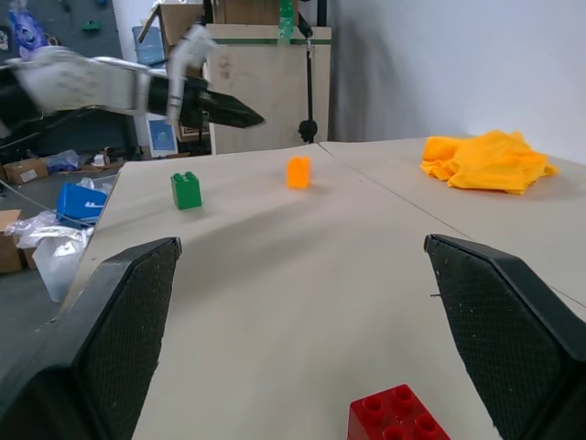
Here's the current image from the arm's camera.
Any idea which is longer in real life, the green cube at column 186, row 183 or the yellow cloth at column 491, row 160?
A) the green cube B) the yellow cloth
B) the yellow cloth
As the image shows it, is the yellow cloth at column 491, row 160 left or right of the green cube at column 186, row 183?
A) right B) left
A) right
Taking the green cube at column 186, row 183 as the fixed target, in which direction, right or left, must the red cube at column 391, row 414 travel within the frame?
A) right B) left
B) left
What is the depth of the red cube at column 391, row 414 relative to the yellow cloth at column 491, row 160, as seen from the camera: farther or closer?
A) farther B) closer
B) closer
